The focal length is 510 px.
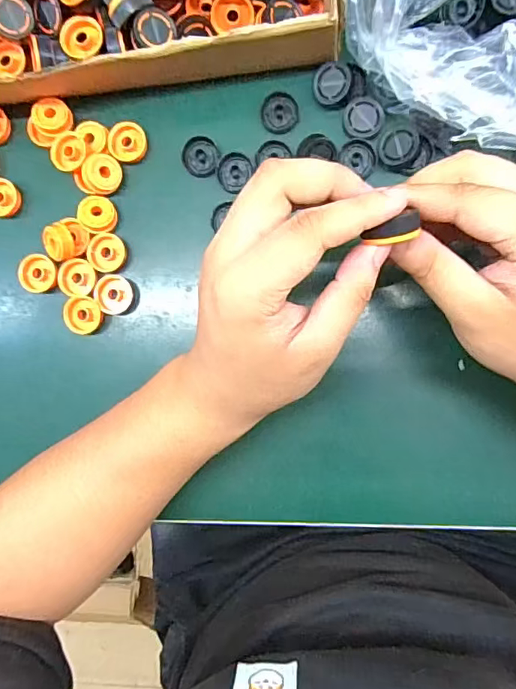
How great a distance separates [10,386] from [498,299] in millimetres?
319

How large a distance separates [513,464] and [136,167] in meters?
0.32

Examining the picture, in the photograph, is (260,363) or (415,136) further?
(415,136)

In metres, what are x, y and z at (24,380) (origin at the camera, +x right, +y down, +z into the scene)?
(-0.166, 0.025, 0.361)

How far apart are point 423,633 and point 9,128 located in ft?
1.46

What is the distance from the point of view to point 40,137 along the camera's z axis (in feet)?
1.15

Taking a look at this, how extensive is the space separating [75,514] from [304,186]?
21.0 centimetres

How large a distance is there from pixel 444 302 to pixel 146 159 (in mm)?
225

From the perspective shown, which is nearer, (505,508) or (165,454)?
(165,454)

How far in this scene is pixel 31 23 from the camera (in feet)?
1.00

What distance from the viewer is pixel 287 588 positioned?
0.42 m

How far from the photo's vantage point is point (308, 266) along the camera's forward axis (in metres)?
0.21

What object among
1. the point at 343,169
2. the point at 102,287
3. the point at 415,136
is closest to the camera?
the point at 343,169

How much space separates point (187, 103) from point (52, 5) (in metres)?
0.09

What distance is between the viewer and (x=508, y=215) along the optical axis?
0.21 m

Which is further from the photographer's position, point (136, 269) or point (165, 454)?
point (136, 269)

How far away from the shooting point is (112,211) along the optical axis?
1.130ft

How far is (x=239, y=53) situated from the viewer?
1.059 feet

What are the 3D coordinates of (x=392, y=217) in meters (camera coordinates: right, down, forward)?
(0.055, -0.052, 0.206)

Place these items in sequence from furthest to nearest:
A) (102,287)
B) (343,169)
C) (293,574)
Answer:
(293,574) → (102,287) → (343,169)

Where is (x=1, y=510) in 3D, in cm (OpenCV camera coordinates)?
(-14.8, 9.6, 29.2)

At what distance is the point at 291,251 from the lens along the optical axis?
201mm

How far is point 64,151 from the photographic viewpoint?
0.34 m
